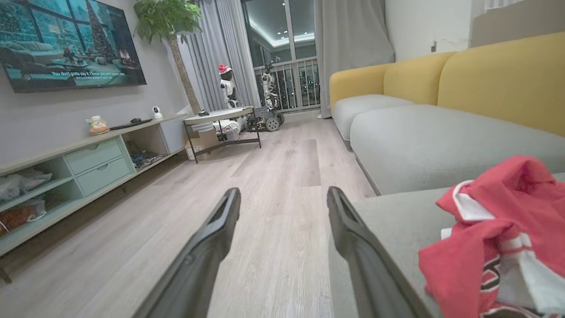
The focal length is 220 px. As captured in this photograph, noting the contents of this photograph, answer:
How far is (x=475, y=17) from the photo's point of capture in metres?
1.437

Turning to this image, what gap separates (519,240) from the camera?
192mm

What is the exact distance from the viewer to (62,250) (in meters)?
1.197

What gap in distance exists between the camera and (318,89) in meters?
3.742

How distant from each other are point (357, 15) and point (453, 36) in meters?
1.699

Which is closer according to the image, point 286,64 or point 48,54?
point 48,54

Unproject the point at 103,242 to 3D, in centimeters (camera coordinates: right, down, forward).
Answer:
(-99.0, 46.2, 120.1)

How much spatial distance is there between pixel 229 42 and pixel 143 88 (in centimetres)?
164.6

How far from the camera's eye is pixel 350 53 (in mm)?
3168

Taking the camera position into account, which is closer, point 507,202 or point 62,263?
point 507,202

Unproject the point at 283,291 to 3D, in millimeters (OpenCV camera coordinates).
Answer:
(3, 439, 733)

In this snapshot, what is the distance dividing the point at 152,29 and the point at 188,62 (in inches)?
28.34

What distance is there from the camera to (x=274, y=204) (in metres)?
1.281

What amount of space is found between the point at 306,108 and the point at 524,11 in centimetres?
293.3

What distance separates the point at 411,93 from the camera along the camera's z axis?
1855mm

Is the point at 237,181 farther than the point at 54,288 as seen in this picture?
Yes

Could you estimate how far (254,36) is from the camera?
11.998 feet
